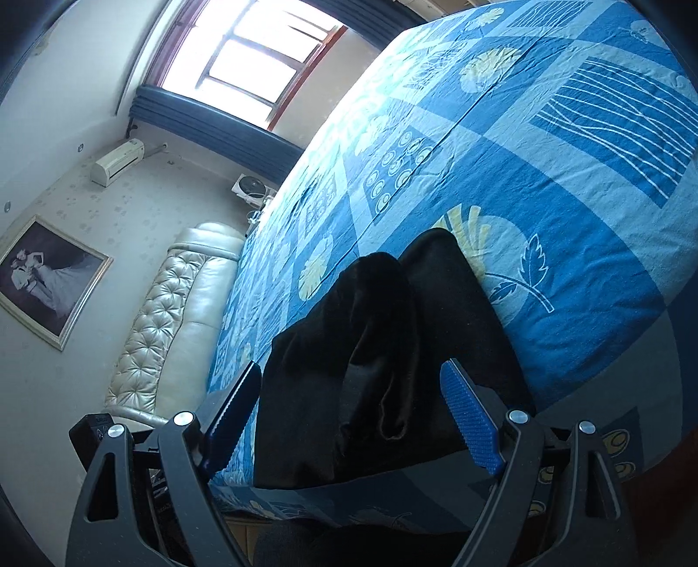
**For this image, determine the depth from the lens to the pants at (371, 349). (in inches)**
Its depth is about 6.7 inches.

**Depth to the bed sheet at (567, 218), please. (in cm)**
Depth: 13.1 centimeters.

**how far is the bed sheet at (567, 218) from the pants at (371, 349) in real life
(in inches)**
Somewhere around 6.4 inches.

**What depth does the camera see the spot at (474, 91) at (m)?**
Estimated at 0.259 meters.

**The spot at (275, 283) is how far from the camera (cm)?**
Maybe 72.2 centimeters.

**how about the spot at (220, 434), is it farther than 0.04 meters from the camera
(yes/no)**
yes

